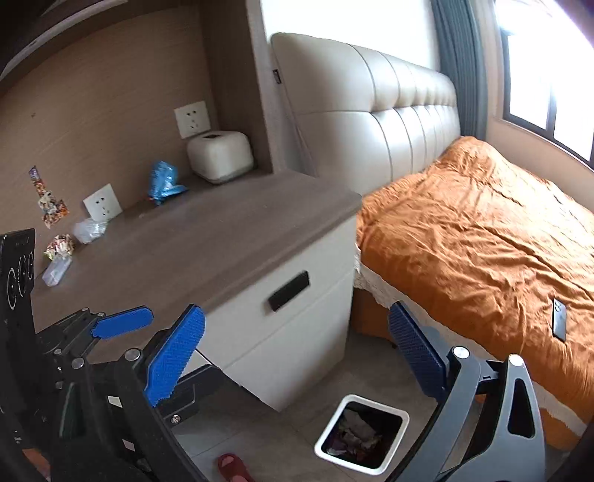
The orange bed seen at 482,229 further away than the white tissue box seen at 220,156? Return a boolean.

true

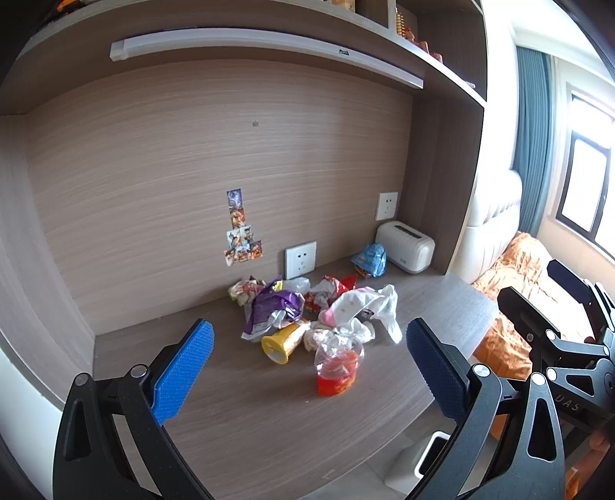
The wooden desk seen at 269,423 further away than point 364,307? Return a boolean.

false

